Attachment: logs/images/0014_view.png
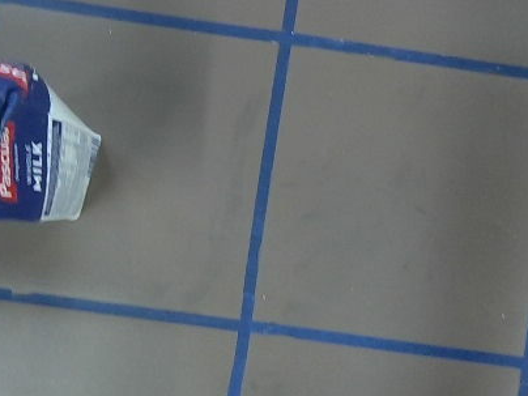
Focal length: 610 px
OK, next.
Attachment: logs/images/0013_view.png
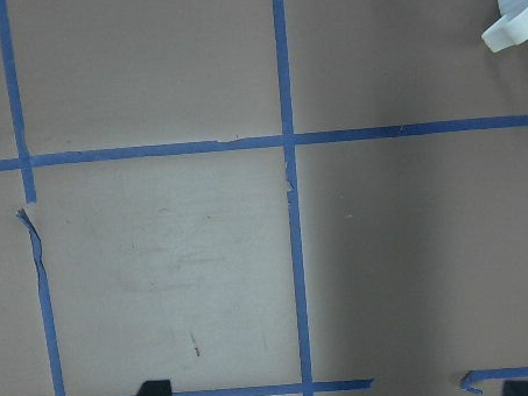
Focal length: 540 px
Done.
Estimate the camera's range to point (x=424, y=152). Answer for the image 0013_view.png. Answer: About 476 millimetres.
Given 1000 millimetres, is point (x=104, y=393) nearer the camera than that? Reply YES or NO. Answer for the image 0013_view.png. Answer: YES
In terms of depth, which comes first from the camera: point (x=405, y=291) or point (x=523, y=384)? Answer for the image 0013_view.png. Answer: Point (x=523, y=384) is the nearer one.
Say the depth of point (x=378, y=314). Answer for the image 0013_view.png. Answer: About 501 millimetres.
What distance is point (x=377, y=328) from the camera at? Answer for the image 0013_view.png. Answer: Depth: 504 millimetres.
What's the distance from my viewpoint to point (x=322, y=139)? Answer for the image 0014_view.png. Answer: Close to 497 millimetres.
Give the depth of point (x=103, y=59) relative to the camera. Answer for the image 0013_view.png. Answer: Somewhere near 481 millimetres.
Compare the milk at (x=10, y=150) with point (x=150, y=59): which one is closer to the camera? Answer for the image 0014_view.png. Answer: It's the milk at (x=10, y=150).
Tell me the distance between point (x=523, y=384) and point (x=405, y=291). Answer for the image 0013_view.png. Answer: 369 millimetres
